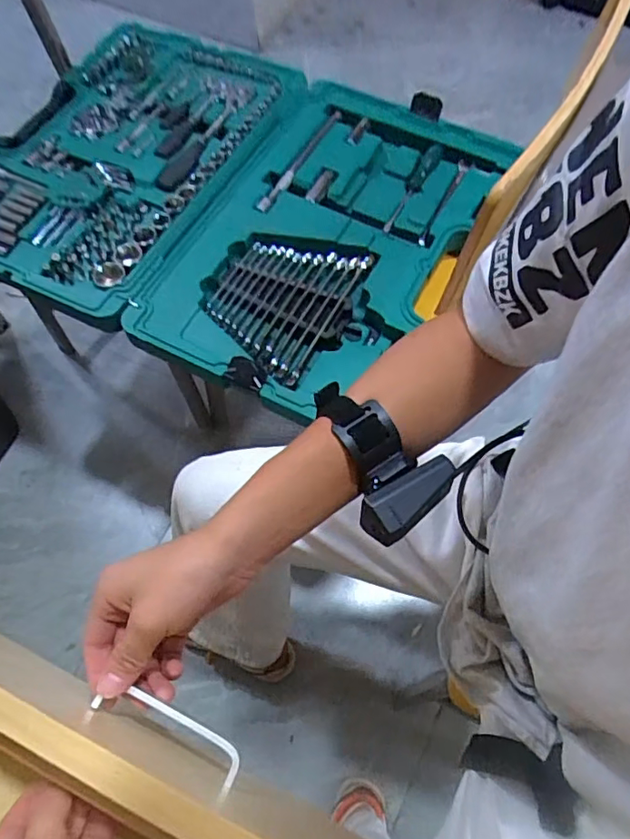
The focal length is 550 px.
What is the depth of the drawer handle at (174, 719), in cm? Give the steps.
Endpoints: (94, 696), (235, 780)
Actual size ≈ 10.0 cm
Size in the image = sqrt((235 - 94)^2 + (780 - 696)^2) = 164 px
Depth = focal length * actual size / size in the image = 550 * 10.0 / 164 = 33.5 cm
